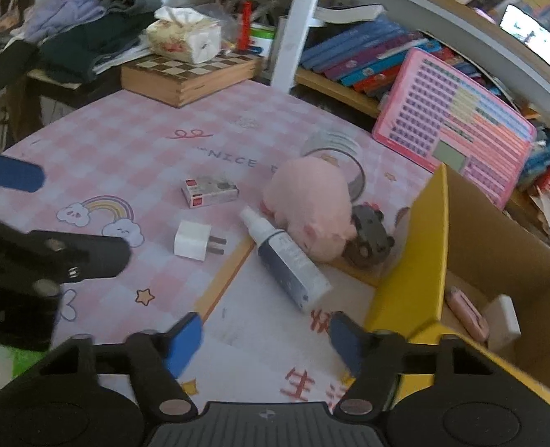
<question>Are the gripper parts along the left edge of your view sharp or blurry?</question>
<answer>Blurry</answer>
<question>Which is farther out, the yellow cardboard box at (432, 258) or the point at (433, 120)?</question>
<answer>The point at (433, 120).</answer>
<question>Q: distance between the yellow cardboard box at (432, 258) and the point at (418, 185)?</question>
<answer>About 33.8 cm.</answer>
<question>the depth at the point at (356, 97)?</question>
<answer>About 60.3 cm.</answer>
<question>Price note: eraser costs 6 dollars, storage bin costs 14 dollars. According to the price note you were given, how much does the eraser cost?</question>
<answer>6 dollars</answer>
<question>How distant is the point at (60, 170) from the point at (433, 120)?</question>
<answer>About 61.5 cm.</answer>
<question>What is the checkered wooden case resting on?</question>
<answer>The pink-striped tablecloth</answer>
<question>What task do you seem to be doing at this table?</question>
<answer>Picking up small items, likely to box them</answer>
